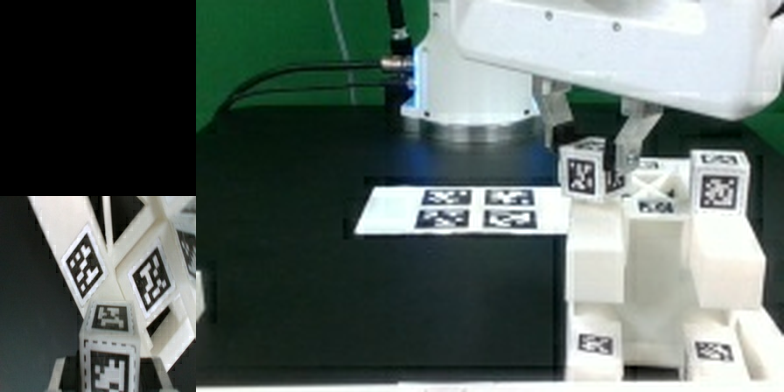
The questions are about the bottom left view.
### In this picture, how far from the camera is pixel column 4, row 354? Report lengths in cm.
23.6

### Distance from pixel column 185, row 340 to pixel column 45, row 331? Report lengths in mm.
204

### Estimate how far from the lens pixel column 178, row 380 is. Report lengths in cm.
22.2

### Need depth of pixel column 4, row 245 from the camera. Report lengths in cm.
20.1

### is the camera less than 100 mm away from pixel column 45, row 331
No.

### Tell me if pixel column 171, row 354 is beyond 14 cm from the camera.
Yes.

